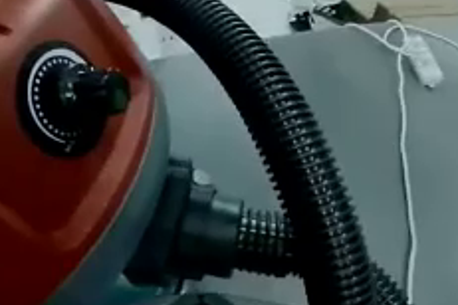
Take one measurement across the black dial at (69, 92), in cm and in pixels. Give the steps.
Real span ≈ 3.7 cm
Edge pixels: (31, 138), (91, 66)
Apparent span = √((91 − 31)² + (138 − 66)²) = 94 px
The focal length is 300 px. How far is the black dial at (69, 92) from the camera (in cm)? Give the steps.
Depth = focal length × real span ÷ apparent span = 300 × 3.7 ÷ 94 = 11.8 cm
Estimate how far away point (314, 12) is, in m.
1.545
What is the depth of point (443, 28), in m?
0.906
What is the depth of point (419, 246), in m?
0.437
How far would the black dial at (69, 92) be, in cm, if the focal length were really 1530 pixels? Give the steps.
Depth = focal length × real span ÷ apparent span = 1530 × 3.7 ÷ 94 = 60.2 cm
